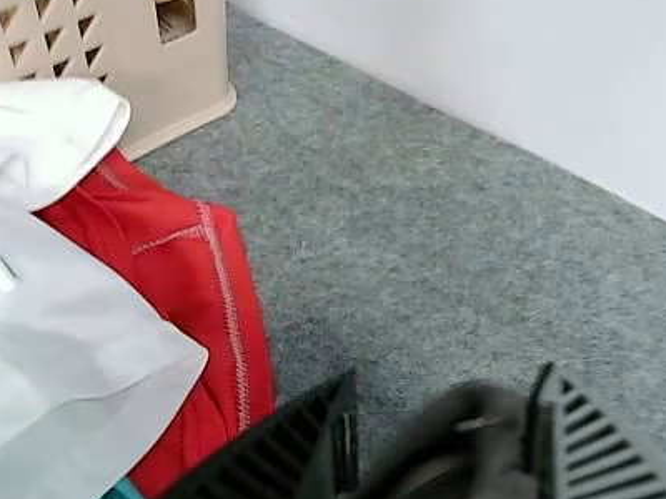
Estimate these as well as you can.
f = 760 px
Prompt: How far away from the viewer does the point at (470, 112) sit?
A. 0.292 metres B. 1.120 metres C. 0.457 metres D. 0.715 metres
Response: C

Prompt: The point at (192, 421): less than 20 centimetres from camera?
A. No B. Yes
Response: A

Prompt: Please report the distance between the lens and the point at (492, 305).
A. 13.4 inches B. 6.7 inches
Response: A

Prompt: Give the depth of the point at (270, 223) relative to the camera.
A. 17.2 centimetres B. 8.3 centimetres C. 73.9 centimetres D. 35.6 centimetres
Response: D

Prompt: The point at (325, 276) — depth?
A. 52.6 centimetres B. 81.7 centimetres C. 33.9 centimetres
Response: C

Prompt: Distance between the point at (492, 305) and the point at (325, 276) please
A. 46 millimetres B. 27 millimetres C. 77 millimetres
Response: C

